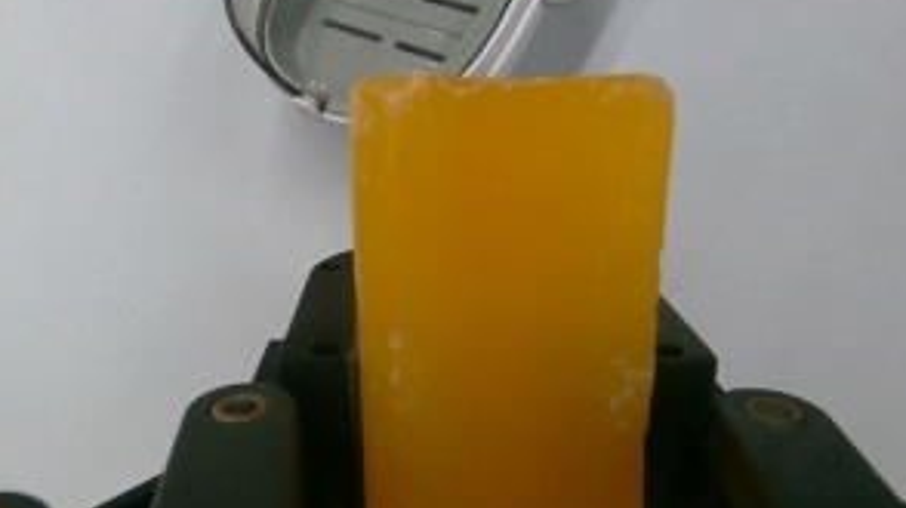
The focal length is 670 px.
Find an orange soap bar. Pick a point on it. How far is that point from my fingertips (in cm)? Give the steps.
Where the fingertips would meet: pixel (455, 294), depth ~ 10.8 cm
Orange soap bar: pixel (510, 170), depth ~ 6.9 cm
Ahead = object depth - fingertip depth = 6.9 - 10.8 = -3.9 cm
Right of the fingertips ~ 0.4 cm
Down from the fingertips ~ -1.1 cm
Total distance = sqrt(ahead**2 + right**2 + down**2) = sqrt((-3.9)**2 + 0.4**2 + (-1.1)**2) = 4.1 cm
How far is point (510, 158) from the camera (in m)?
0.069
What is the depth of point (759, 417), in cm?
7.5
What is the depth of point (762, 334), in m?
0.212
